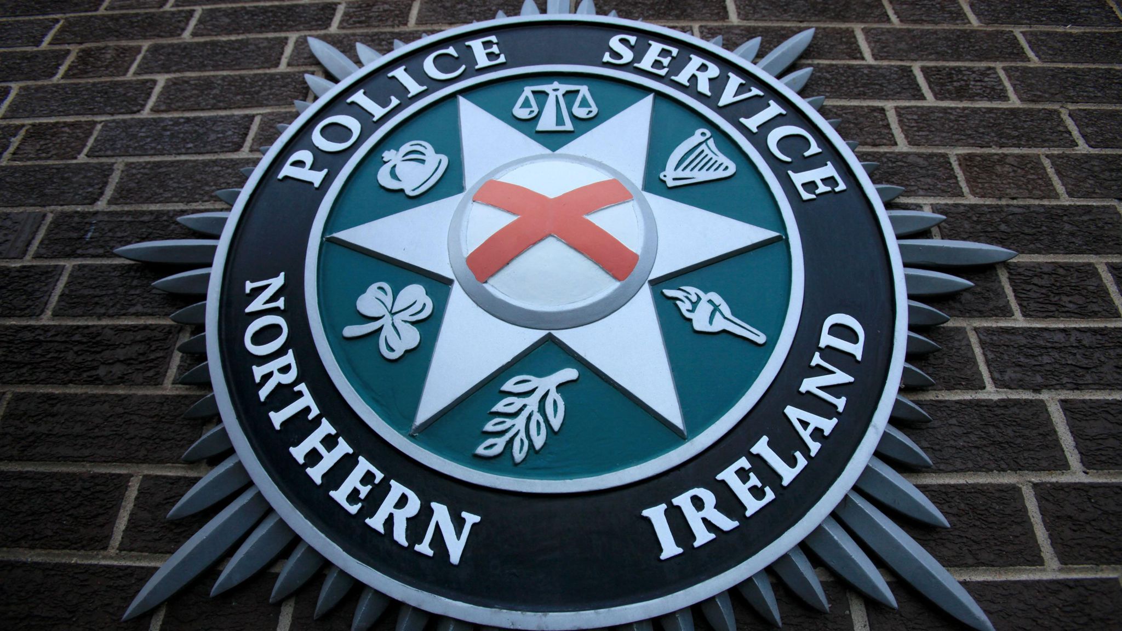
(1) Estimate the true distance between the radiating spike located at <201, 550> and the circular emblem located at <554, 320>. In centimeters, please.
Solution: 44.3
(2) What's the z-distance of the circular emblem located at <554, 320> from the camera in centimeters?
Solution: 86.2
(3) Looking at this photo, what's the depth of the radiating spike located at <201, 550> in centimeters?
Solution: 82.4
